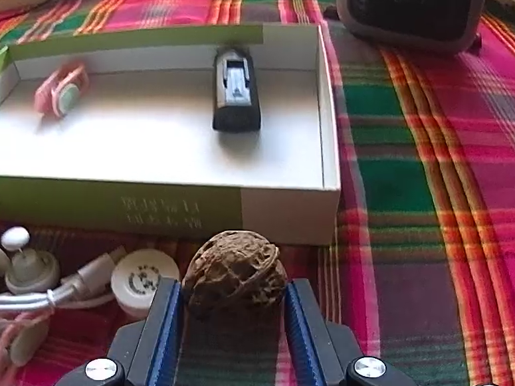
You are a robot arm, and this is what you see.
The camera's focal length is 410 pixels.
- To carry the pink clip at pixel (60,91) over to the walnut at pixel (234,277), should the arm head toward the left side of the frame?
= no
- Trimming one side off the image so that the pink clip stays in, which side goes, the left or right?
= right
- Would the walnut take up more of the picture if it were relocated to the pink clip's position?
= no
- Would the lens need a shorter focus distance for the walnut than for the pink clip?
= yes
